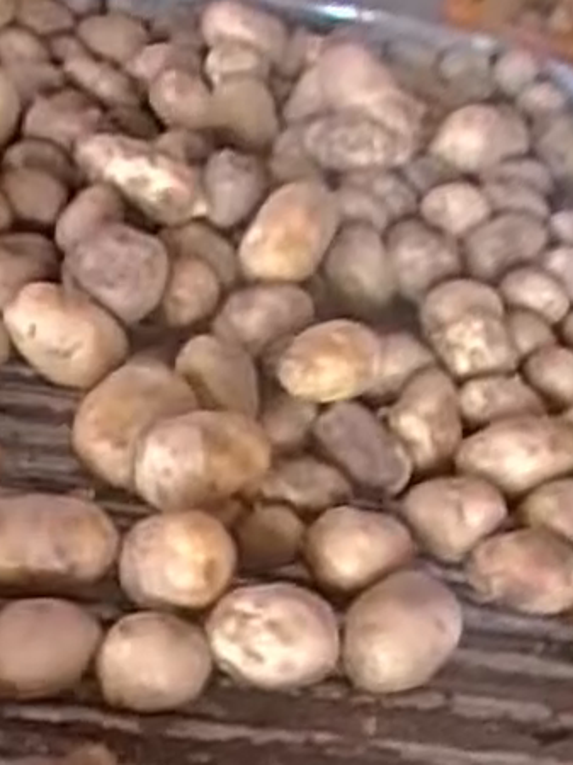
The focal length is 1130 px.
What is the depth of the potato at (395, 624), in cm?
59.4
